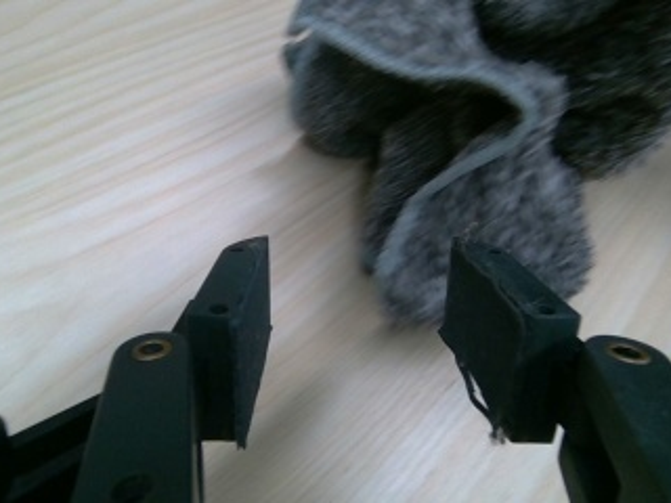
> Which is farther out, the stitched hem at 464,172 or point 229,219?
Point 229,219
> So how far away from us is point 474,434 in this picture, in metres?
0.147 metres
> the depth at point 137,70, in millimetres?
182 millimetres
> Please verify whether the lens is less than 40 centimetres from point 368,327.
Yes
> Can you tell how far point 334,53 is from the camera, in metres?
0.150 metres
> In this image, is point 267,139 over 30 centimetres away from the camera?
No
